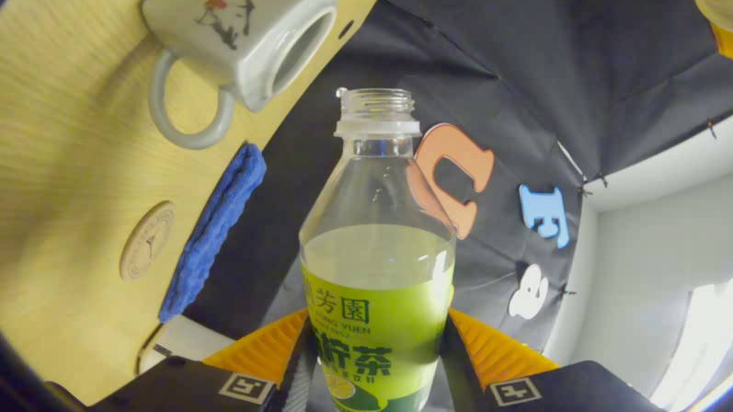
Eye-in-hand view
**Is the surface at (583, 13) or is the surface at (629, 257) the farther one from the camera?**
surface at (629, 257)

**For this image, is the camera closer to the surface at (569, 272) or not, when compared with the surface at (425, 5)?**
no

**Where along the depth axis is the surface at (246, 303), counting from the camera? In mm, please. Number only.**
579

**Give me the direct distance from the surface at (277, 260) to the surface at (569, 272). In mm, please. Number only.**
1326

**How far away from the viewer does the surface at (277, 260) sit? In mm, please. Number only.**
618

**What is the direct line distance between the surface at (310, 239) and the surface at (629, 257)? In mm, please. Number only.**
2718

